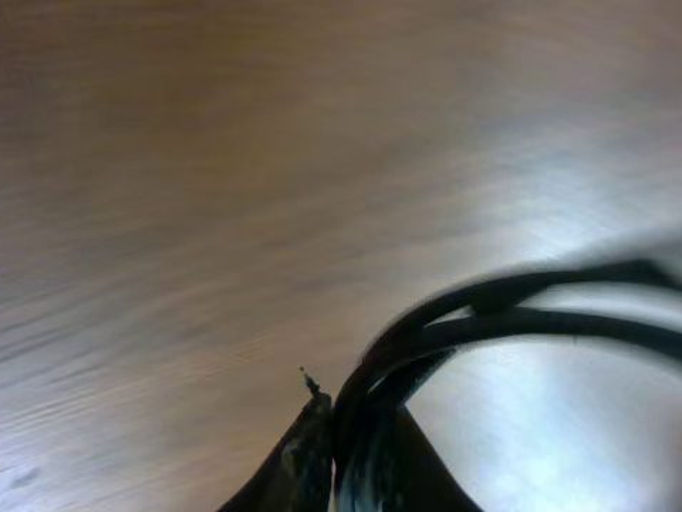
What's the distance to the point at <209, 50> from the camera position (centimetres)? Around 15.0 cm.
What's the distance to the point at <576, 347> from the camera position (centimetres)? Around 23.2 cm.
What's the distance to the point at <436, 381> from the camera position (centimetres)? Around 22.0 cm.
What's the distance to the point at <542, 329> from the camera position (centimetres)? Around 22.1 cm.
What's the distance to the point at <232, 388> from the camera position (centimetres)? Around 19.8 cm.
